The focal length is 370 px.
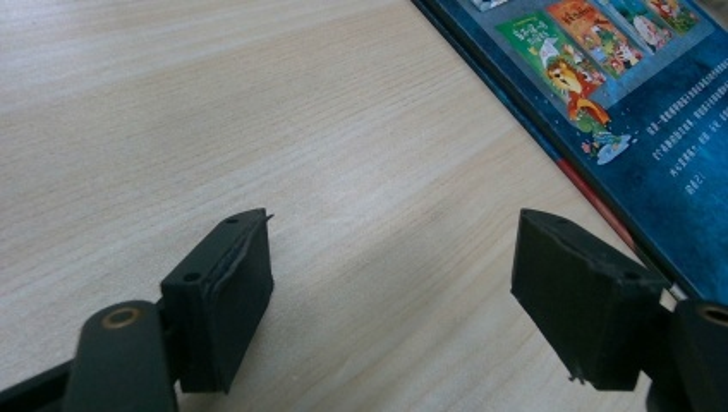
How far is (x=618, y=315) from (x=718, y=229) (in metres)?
0.163

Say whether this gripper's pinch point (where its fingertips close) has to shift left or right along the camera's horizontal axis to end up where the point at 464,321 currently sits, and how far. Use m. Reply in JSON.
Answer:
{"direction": "right", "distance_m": 0.024}

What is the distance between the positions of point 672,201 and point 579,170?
0.157 feet

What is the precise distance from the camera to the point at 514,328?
0.129 meters

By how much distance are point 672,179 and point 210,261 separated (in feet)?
0.692

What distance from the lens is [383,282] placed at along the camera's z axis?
4.79 inches

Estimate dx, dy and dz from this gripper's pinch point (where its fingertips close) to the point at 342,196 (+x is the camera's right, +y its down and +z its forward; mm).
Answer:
(-17, -11, 17)

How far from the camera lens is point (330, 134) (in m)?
0.140

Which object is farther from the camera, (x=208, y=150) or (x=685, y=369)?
(x=208, y=150)

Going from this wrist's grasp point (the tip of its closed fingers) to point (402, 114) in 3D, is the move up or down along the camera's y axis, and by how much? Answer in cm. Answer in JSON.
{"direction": "up", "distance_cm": 4.6}

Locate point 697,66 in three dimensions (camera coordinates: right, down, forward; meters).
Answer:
(0.212, -0.089, 0.236)

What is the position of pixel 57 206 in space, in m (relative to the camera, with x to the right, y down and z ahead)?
(-0.085, 0.000, 0.102)

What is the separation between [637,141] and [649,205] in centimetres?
3.7

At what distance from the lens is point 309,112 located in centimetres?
14.1

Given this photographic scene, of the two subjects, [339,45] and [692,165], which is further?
[692,165]

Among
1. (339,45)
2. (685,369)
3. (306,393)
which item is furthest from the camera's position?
(339,45)

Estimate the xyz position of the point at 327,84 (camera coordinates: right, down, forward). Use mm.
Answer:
(-15, -49, 149)

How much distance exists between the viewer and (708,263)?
161 millimetres

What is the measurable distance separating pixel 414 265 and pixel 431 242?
0.038 ft

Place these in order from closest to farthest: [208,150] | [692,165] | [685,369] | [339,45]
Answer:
[685,369], [208,150], [339,45], [692,165]

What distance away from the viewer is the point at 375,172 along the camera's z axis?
0.139 meters

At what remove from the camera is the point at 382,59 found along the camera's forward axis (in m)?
0.165

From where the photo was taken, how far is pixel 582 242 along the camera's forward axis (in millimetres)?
77

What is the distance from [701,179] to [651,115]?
0.131 ft

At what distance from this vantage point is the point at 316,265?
0.117 meters

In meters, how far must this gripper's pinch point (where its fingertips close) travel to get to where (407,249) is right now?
0.018

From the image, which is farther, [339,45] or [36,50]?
[339,45]
